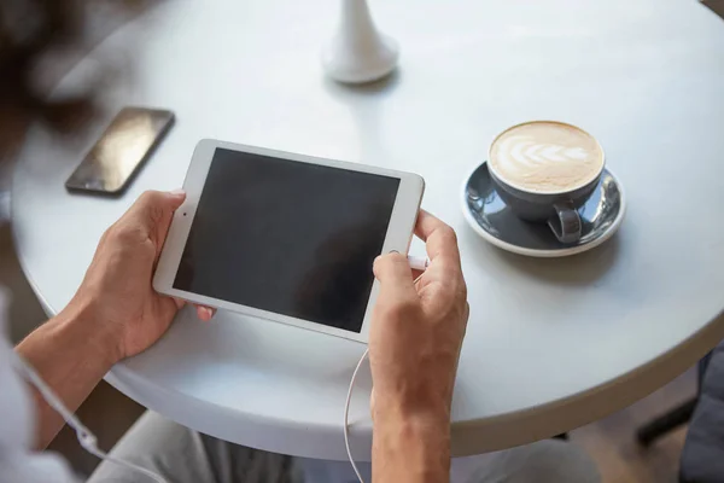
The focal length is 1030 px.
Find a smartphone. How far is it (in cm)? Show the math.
Pixel: (121, 151)
Endpoints: (70, 190), (163, 110)
Size in the image = sqrt((163 - 70)**2 + (190 - 110)**2) = 123 px
Real size ~ 12.4 cm
Distance from the camera = focal length * real size / size in the image = 1030 * 12.4 / 123 = 103.8 cm
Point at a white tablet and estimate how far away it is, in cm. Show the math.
Pixel: (286, 234)
Endpoints: (168, 237), (412, 234)
Size in the image = sqrt((412 - 168)**2 + (237 - 234)**2) = 244 px
Real size ~ 20.8 cm
Distance from the camera = focal length * real size / size in the image = 1030 * 20.8 / 244 = 87.8 cm
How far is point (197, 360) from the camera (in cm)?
86.7
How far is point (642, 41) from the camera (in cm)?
110.7
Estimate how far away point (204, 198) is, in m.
0.906
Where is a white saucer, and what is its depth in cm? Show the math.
Pixel: (539, 233)
Endpoints: (465, 215), (622, 221)
Size in the image = sqrt((622 - 465)**2 + (221 - 215)**2) = 157 px
Real size ~ 14.1 cm
Distance from the camera = focal length * real size / size in the image = 1030 * 14.1 / 157 = 92.5 cm
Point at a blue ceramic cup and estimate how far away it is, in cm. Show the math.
Pixel: (544, 169)
Endpoints: (515, 126), (579, 238)
Size in the image = sqrt((579 - 515)**2 + (238 - 126)**2) = 129 px
Real size ~ 11.4 cm
Distance from the camera = focal length * real size / size in the image = 1030 * 11.4 / 129 = 91.0 cm
